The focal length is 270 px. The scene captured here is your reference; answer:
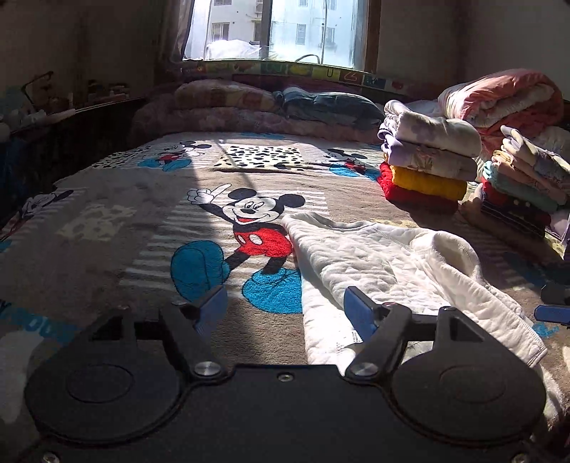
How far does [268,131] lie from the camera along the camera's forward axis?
1273mm

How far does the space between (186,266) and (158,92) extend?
175.4 centimetres

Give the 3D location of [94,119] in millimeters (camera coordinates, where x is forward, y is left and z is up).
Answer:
(1161, 1130, 648)

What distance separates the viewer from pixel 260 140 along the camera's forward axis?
1116 millimetres

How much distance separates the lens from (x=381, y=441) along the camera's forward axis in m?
0.039

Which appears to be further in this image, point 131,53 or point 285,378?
point 131,53

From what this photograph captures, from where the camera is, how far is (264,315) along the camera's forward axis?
0.923 ft

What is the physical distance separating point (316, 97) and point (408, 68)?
35.53 inches

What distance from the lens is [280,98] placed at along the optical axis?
1320 mm

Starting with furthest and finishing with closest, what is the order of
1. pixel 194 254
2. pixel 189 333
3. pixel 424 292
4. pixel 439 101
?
1. pixel 439 101
2. pixel 194 254
3. pixel 424 292
4. pixel 189 333

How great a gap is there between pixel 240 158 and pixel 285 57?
1.241m

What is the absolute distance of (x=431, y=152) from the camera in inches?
19.82

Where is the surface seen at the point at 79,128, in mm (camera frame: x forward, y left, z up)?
(1085, 1169, 574)

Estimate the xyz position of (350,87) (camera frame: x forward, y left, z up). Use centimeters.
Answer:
(160.6, -44.1, 97.8)

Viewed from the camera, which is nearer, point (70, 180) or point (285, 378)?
point (285, 378)

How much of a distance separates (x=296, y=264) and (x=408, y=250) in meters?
0.182

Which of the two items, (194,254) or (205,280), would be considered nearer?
(205,280)

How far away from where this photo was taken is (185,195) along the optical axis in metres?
0.551

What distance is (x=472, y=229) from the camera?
523 mm

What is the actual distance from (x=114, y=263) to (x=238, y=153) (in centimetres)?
68.2

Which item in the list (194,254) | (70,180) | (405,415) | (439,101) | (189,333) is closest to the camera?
(405,415)

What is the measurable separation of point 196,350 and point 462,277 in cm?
32.0

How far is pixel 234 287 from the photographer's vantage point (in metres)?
0.316
